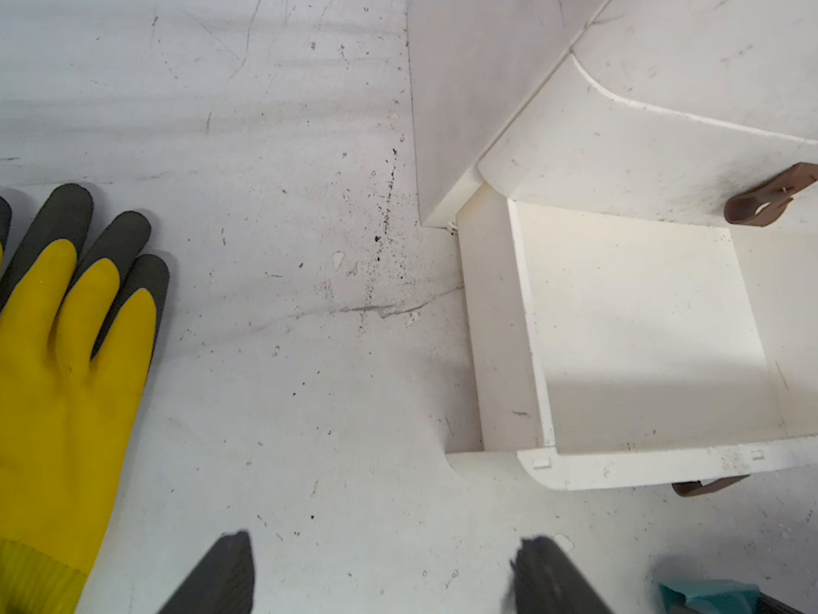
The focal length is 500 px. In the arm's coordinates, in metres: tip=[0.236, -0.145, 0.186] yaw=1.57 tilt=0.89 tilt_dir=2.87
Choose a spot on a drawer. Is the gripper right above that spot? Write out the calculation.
Drawer: pixel (676, 352)
Spot straight below the gripper: (286, 520)
Gap right in the picture ~ 0.259 m
Gap up in the picture ~ 0.095 m
Picture right, in the arm's axes = (cos(yaw), sin(yaw)) = (cos(1.57), sin(1.57)) = (0.001, 1.000)
Picture up, in the arm's axes = (-sin(yaw), cos(yaw)) = (-1.000, 0.001)
Move = gap right * picture right + gap up * picture up = 0.259 * (0.001, 1.000) + 0.095 * (-1.000, 0.001) = (-0.095, 0.259) m
Target = tip + move = (0.236, -0.145) + (-0.095, 0.259) = (0.141, 0.114) m
Distance to move = sqrt((-0.095)**2 + 0.259**2) = 0.276 m
Lined up (within 0.02 m)? 0.276 >= 0.02, so no
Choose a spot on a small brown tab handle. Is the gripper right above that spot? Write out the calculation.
Small brown tab handle: pixel (754, 207)
Spot straight below the gripper: (286, 520)
Gap right in the picture ~ 0.201 m
Gap up in the picture ~ 0.131 m
Picture right, in the arm's axes = (cos(yaw), sin(yaw)) = (cos(1.57), sin(1.57)) = (0.001, 1.000)
Picture up, in the arm's axes = (-sin(yaw), cos(yaw)) = (-1.000, 0.001)
Move = gap right * picture right + gap up * picture up = 0.201 * (0.001, 1.000) + 0.131 * (-1.000, 0.001) = (-0.131, 0.201) m
Target = tip + move = (0.236, -0.145) + (-0.131, 0.201) = (0.105, 0.056) m
Distance to move = sqrt((-0.131)**2 + 0.201**2) = 0.240 m
Lined up (within 0.02 m)? 0.240 >= 0.02, so no
